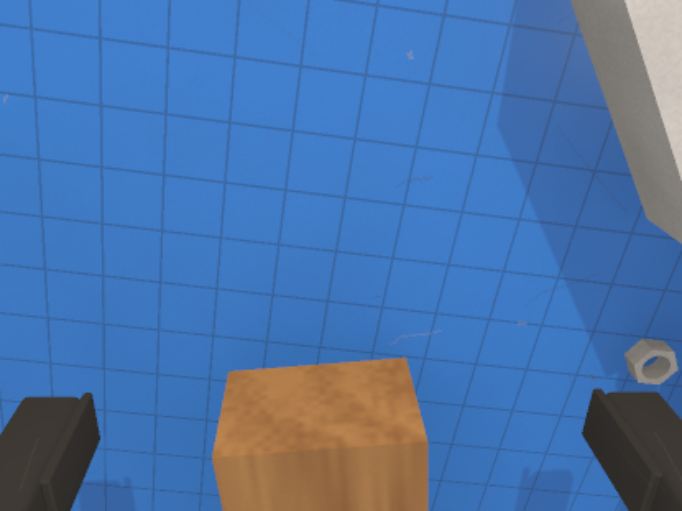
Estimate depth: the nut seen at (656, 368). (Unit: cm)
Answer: In camera coordinates, the nut seen at (656, 368) has a depth of 15.2cm.
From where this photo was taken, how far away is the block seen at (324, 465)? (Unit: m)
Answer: From where the picture was taken, the block seen at (324, 465) is about 0.125m away.
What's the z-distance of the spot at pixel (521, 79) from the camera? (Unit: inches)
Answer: Relative to the camera, the spot at pixel (521, 79) sits at a depth of 4.8in.
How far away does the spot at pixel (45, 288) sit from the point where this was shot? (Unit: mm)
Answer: The distance between the lens and the spot at pixel (45, 288) is 137mm.
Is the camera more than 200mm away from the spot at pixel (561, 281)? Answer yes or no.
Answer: no
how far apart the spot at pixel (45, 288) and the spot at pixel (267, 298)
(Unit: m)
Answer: The vector from the spot at pixel (45, 288) to the spot at pixel (267, 298) has a length of 0.051m.
